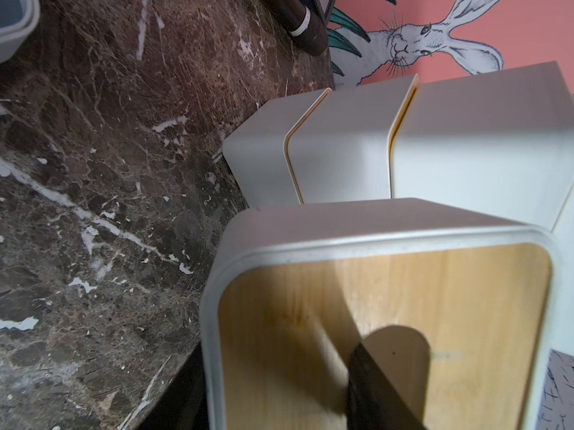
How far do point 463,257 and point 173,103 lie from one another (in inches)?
10.07

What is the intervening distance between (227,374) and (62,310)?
7.49 inches

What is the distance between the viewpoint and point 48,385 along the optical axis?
182 mm

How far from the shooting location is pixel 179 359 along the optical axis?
0.913 feet

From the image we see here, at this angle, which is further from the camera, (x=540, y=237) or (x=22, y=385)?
(x=22, y=385)

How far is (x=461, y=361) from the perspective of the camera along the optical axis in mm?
90

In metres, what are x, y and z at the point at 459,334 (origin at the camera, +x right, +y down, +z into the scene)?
(0.060, 0.039, 0.087)

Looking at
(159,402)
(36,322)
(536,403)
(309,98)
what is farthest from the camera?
(309,98)

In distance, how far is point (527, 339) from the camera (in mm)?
92

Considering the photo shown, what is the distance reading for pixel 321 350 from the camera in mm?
81

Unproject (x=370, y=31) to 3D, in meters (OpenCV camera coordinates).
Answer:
(0.160, -0.335, 0.467)

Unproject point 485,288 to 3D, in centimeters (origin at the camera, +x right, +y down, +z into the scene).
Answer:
(6.7, 2.3, 8.4)

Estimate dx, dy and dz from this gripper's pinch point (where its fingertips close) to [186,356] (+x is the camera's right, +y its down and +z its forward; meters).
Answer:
(-0.117, 0.109, 0.190)

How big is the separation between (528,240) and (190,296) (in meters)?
0.288

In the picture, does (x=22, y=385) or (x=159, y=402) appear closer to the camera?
(x=159, y=402)

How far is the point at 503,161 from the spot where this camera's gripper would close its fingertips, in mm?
164

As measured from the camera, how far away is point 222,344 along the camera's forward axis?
0.240 feet

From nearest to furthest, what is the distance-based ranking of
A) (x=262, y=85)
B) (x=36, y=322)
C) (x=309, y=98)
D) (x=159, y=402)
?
(x=159, y=402) < (x=36, y=322) < (x=309, y=98) < (x=262, y=85)

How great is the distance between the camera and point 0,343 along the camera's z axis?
0.516 ft

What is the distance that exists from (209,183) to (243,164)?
0.044 metres

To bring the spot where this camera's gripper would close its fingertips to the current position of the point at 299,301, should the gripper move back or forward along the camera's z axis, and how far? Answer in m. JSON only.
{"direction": "back", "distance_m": 0.021}

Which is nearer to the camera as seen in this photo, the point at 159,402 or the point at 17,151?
the point at 159,402

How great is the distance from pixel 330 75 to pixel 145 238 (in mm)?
457

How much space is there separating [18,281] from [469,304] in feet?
0.846

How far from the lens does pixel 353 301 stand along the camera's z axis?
0.256 ft

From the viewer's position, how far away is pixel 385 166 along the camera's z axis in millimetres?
189

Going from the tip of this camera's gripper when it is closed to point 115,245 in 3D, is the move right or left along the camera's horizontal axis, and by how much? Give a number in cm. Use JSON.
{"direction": "left", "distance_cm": 14.7}
